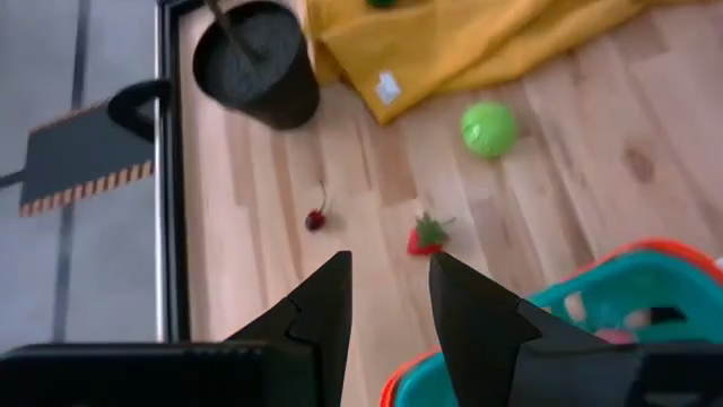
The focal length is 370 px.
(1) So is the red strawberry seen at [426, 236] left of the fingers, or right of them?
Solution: right
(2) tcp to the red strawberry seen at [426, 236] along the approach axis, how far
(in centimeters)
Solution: approx. 20.2 cm
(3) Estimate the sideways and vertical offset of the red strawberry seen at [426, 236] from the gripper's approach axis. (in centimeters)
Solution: right: 4.5 cm, down: 8.1 cm
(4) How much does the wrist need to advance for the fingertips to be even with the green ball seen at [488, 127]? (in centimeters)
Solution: approx. 24.1 cm
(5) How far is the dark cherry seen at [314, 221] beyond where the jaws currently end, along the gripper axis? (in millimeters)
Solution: approx. 252 mm
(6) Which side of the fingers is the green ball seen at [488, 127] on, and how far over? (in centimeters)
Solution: right: 10.2 cm
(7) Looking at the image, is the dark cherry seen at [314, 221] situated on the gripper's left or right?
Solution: left
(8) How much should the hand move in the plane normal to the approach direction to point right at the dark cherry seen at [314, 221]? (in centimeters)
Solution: left: 6.2 cm, down: 8.7 cm
